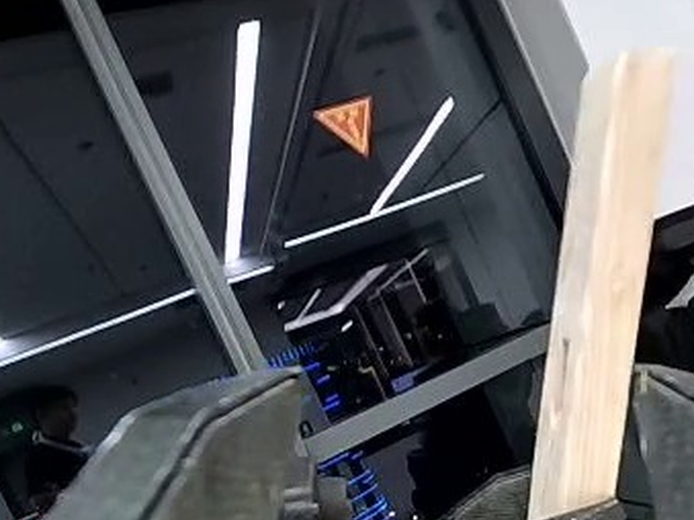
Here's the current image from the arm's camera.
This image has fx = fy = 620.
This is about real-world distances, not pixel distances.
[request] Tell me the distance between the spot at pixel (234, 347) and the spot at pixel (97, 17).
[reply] Approx. 0.80 m.
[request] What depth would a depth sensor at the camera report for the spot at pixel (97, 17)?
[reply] Approx. 1.62 m.
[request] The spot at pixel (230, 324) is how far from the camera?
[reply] Approx. 1.53 m.
